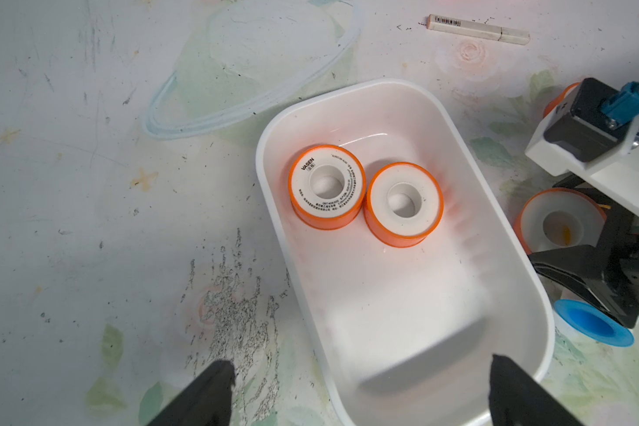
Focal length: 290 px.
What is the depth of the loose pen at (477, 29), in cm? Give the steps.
Real size ≈ 13.3 cm
Edge pixels: (425, 21), (530, 39)
Size in pixels = sqrt((530 - 425)^2 + (39 - 21)^2) = 107 px
Depth = focal length * real size / size in pixels = 290 * 13.3 / 107 = 36.0 cm
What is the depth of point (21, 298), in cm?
24.2
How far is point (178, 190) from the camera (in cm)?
27.9
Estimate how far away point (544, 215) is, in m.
0.273
